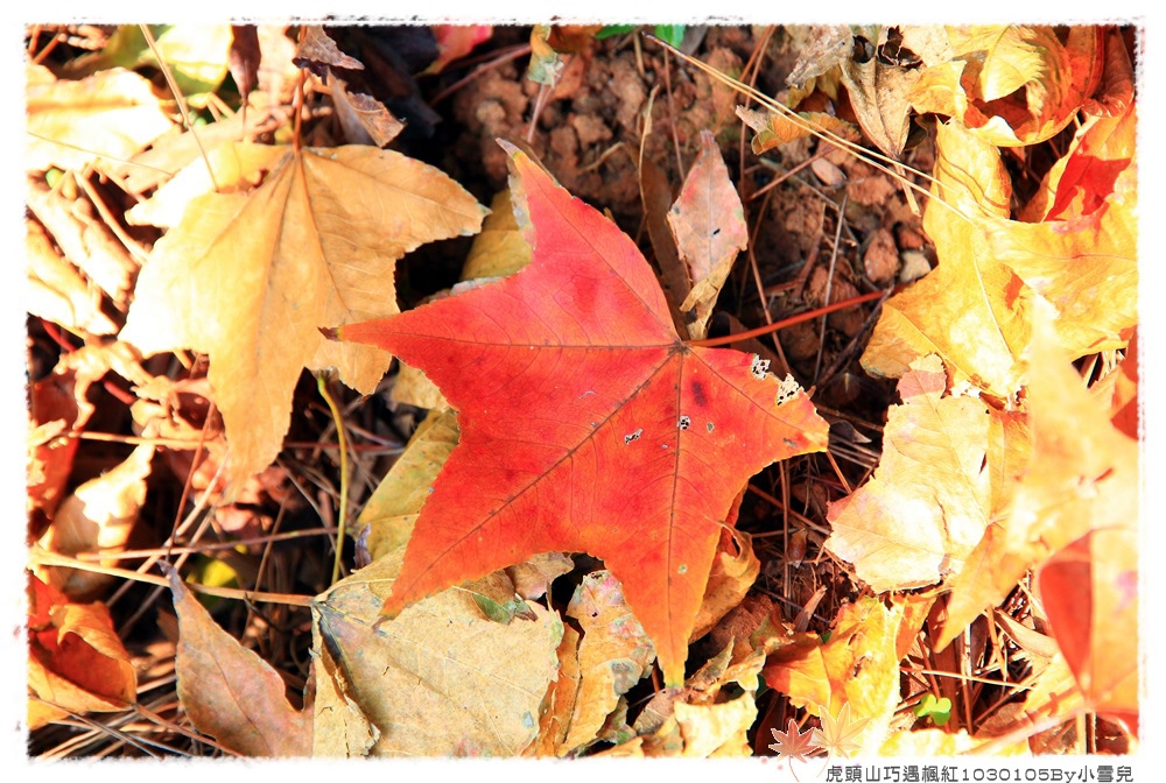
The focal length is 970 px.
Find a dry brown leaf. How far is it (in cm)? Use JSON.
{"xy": [289, 277], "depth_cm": 23.3}
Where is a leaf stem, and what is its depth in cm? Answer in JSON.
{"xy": [161, 582], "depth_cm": 24.2}
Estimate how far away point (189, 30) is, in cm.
24.6
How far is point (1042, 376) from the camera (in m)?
0.169
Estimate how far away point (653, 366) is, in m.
0.211
